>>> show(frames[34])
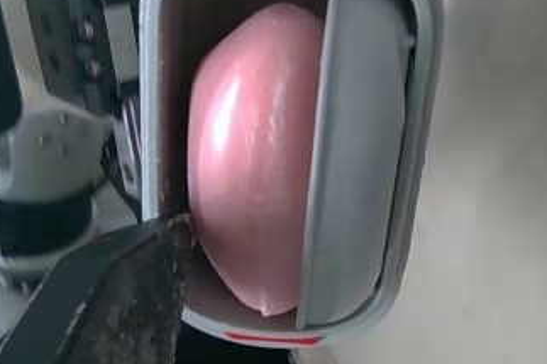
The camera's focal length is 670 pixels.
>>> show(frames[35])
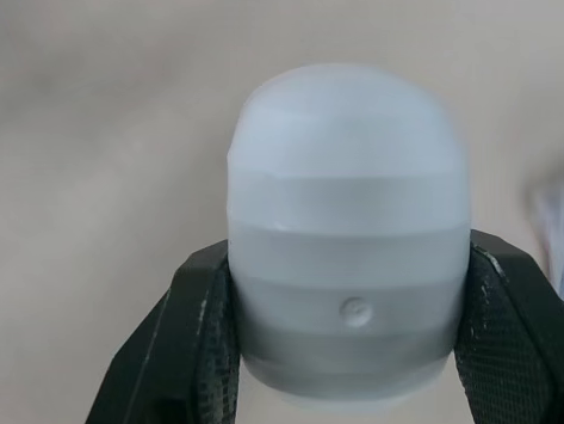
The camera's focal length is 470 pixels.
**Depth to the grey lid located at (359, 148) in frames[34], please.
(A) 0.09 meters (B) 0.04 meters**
A

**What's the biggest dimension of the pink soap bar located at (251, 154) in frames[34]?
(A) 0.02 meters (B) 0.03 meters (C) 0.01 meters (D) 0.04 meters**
D

